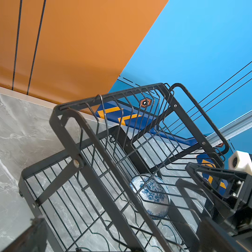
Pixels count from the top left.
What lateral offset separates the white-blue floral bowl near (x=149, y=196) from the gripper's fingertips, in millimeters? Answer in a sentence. Compared with the fingertips, the white-blue floral bowl near (x=149, y=196) sits off to the side by 76 millimeters right.
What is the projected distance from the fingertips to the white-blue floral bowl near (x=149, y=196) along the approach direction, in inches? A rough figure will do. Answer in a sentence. The fingertips would draw even with the white-blue floral bowl near (x=149, y=196) after a forward move of 11 inches.
